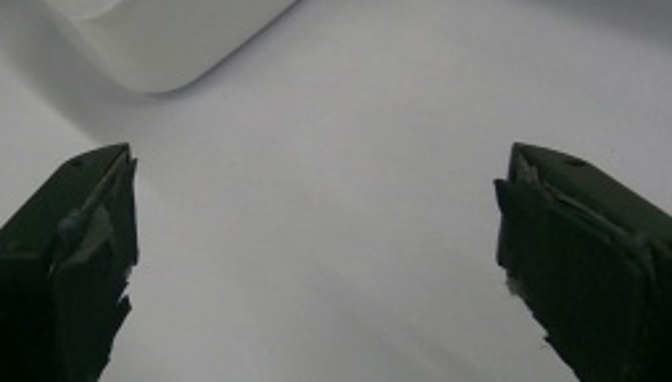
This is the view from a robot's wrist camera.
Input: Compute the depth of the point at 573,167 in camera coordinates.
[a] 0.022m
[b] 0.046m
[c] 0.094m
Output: c
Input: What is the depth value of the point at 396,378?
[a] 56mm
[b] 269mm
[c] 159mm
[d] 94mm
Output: c
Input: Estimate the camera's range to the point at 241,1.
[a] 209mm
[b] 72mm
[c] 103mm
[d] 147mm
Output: a
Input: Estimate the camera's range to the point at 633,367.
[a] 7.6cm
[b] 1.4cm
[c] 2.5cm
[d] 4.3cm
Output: a
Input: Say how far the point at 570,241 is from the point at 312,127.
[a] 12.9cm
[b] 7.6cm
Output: a
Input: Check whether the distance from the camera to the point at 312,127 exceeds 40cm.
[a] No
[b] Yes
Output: a
